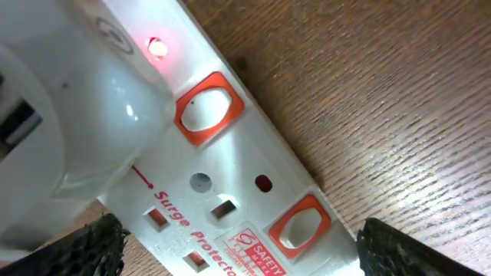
The distance between the lens and the socket at [223, 192] is 3.4 in.
The orange-rimmed switch at [205, 108] is approximately 0.8 in in width.
The distance between the lens and the orange-rimmed switch at [205, 108] is 3.1 in.
Of the white plug adapter at [62, 115] and the lit red lamp at [157, 47], the one in front from the camera's view is the white plug adapter.
The direct distance between the white plug adapter at [62, 115] and the orange-rimmed switch at [205, 108] works out to 1.6 in.
